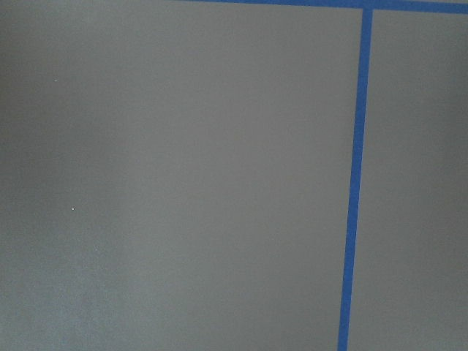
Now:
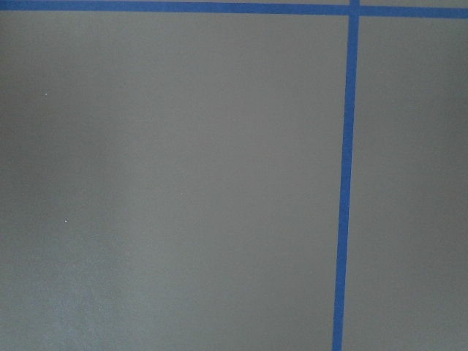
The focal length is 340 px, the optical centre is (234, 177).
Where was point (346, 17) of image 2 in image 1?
[360, 10]
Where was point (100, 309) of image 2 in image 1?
[105, 299]
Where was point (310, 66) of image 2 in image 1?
[323, 58]
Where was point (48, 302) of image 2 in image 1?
[53, 290]
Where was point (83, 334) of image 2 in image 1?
[87, 323]
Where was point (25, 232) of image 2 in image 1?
[31, 220]
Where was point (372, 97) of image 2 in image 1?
[384, 91]
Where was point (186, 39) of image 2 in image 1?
[198, 28]
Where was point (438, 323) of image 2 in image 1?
[444, 320]
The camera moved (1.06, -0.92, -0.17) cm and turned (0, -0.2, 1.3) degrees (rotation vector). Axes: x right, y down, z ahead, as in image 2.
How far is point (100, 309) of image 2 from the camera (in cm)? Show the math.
Same point in image 1: (105, 299)
Lens distortion: small
Without the rotation = (105, 299) rotated by (0, 0.2, -1.3) degrees = (109, 302)
Disparity in x = 109 - 100 = 9 px, too small to triangulate
Depth ≈ 36.0 cm
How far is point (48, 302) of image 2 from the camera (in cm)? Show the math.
Same point in image 1: (53, 290)
Lens distortion: small
Without the rotation = (53, 290) rotated by (0, 0.2, -1.3) degrees = (57, 294)
Disparity in x = 57 - 48 = 9 px, too small to triangulate
Depth ≈ 36.1 cm
